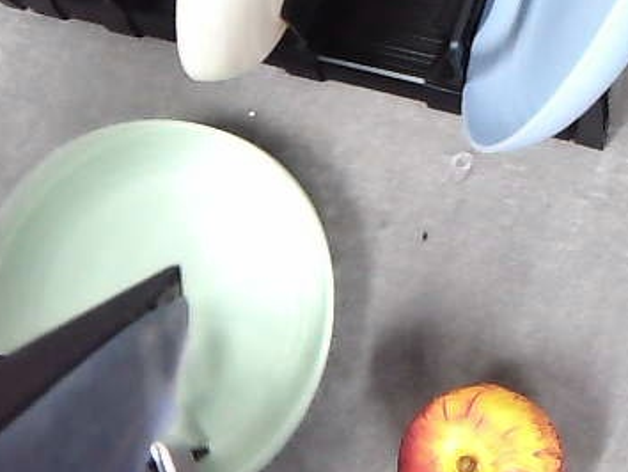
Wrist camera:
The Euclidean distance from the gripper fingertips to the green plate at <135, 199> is 375 millimeters.
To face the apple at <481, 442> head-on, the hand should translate 23 millimeters to the right and 166 millimeters down.
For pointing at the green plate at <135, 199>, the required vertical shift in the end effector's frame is down.
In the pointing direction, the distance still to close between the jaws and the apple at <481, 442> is 147 millimeters.
